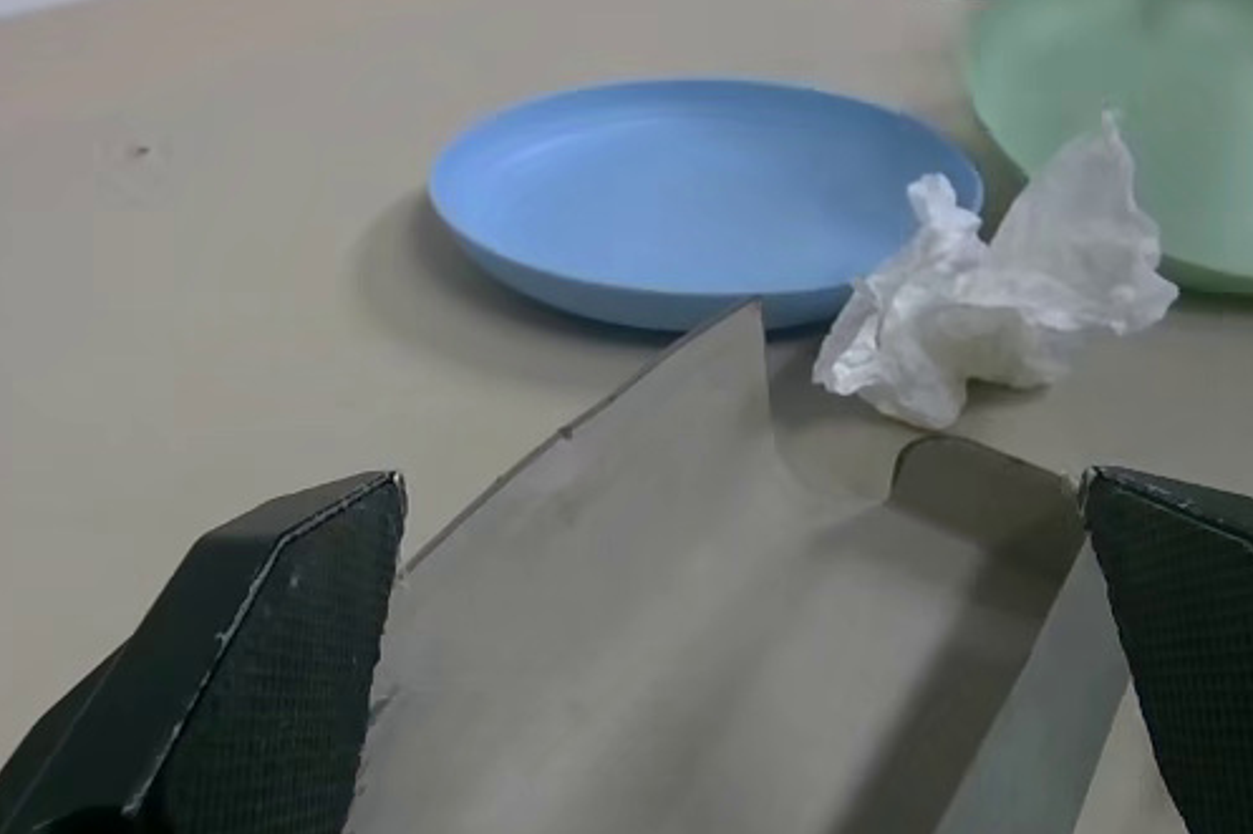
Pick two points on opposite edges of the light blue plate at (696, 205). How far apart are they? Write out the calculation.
Physical span: about 17.9 cm
Endpoints: (437, 205), (979, 205)
Apparent span = 979 - 437 = 542 px
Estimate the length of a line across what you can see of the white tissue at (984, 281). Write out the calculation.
Physical span: about 8.7 cm
Endpoints: (820, 351), (1142, 214)
Apparent span = sqrt((1142 - 820)^2 + (351 - 214)^2) = 350 px
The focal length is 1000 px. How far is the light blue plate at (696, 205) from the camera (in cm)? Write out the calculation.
Depth = focal length * physical span / apparent span = 1000 * 17.9 / 542 = 33.0 cm
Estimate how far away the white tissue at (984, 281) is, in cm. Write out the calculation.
Depth = focal length * physical span / apparent span = 1000 * 8.7 / 350 = 24.9 cm
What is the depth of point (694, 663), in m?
0.206
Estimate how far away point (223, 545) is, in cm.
7.5
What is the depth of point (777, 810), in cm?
17.5
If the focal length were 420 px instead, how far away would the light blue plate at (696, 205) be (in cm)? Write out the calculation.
Depth = focal length * physical span / apparent span = 420 * 17.9 / 542 = 13.9 cm
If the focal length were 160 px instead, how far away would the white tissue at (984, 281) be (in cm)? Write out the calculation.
Depth = focal length * physical span / apparent span = 160 * 8.7 / 350 = 4.0 cm
